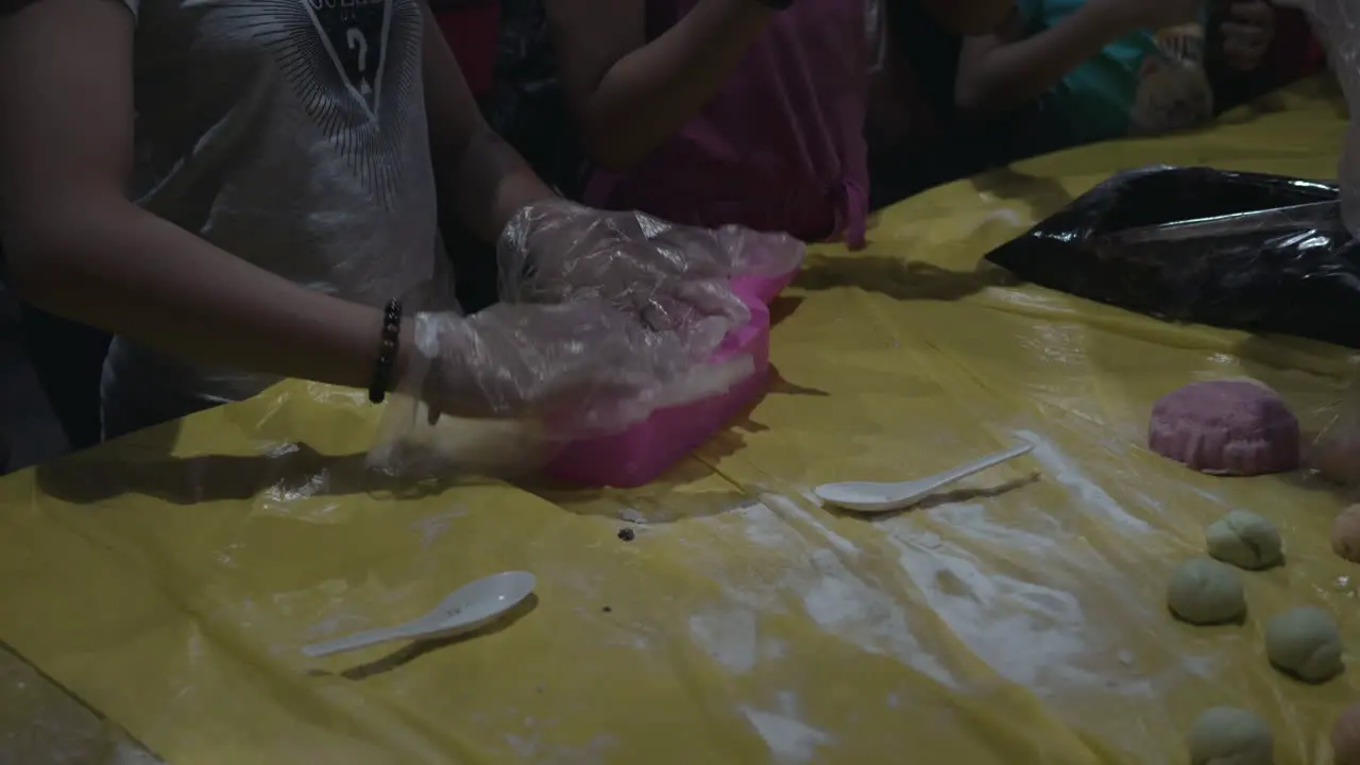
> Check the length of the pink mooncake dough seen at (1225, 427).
3.5 inches.
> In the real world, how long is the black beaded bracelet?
2.4 inches.
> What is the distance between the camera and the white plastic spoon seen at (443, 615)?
36.9 inches.
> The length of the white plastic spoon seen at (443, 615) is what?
4.9 inches.
